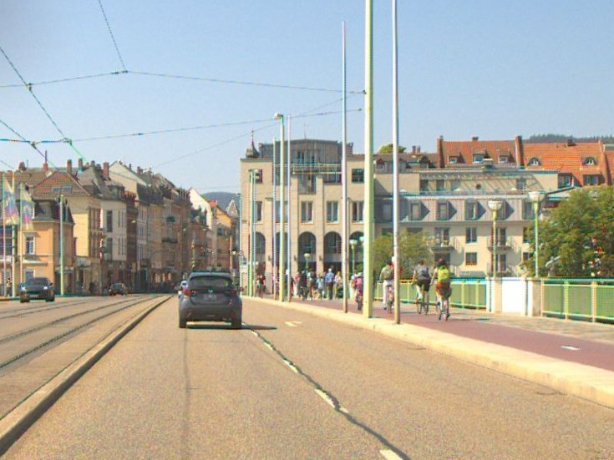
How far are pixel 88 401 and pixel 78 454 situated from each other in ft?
14.2

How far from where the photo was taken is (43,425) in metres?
12.7

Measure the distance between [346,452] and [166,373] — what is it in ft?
27.7

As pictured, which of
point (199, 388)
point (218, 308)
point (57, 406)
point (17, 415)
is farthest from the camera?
point (218, 308)

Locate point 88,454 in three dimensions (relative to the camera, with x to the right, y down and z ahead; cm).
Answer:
(-178, 174, 1082)

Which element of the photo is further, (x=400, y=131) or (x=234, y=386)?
(x=400, y=131)

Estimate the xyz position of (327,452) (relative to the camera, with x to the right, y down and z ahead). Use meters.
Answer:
(0.16, 1.77, 11.27)

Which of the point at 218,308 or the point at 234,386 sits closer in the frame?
the point at 234,386

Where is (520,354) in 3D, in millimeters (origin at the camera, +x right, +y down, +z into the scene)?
(3440, 1927, 22176)

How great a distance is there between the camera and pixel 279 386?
17.6 metres

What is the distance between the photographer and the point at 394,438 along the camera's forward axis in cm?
1235

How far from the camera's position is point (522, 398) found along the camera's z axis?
656 inches

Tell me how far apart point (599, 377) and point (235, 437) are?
6.65 m

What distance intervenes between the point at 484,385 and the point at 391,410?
395cm

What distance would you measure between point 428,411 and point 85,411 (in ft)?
12.3

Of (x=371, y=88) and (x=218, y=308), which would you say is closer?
(x=218, y=308)

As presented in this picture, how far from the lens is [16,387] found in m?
15.8

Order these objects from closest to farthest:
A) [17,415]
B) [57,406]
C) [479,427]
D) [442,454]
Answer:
1. [442,454]
2. [17,415]
3. [479,427]
4. [57,406]

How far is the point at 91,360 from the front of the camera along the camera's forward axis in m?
21.0

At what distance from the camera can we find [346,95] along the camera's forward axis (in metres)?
48.6

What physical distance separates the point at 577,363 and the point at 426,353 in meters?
6.29

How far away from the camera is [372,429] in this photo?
42.9ft

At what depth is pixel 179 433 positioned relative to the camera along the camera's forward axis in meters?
12.4
